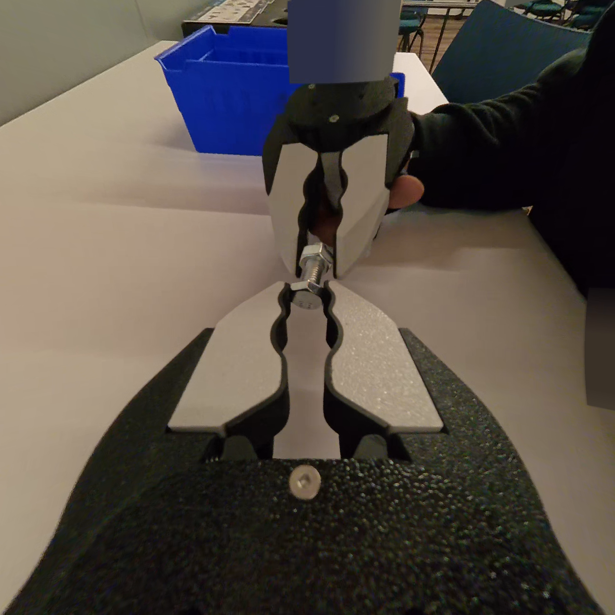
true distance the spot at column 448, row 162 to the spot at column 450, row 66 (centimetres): 68.9
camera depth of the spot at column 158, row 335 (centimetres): 20.0
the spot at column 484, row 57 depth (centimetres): 60.7
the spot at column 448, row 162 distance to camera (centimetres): 27.3
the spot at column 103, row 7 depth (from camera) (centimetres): 57.5
